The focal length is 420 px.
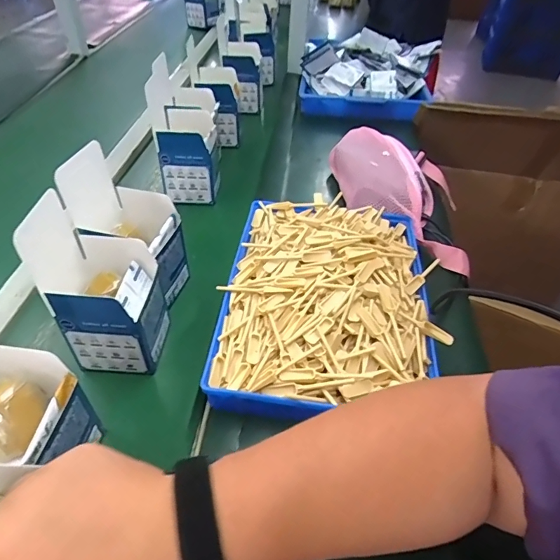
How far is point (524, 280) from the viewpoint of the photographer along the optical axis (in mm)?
1448

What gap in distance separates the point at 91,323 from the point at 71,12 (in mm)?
1015

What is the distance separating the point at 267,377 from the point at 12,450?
21.6 cm

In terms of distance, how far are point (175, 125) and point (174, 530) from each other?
61.4cm

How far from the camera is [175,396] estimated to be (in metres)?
0.524

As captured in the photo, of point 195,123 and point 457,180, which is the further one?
point 457,180

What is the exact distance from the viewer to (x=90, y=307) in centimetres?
38.5

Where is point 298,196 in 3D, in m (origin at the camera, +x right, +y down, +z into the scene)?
(0.032, -0.144, 0.724)

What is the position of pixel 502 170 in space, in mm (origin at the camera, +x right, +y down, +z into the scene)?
(540, -266, 1019)

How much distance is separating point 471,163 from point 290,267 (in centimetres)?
75.2

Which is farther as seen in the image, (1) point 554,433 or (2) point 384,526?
(2) point 384,526

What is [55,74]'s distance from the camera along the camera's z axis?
3.435 feet

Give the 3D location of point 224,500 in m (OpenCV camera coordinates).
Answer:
(-0.030, 0.120, 0.230)

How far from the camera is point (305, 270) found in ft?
1.615

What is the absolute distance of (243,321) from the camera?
0.458 metres

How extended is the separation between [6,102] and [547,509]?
1162mm

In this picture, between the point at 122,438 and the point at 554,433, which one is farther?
the point at 122,438

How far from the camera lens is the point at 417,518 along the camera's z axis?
10.07 inches

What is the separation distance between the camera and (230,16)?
104.0cm

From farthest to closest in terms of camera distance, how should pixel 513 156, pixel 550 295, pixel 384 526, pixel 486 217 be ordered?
pixel 550 295
pixel 486 217
pixel 513 156
pixel 384 526

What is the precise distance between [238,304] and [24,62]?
1.061 m

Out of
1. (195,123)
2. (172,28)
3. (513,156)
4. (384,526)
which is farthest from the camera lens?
(172,28)

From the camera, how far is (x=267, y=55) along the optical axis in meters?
1.049
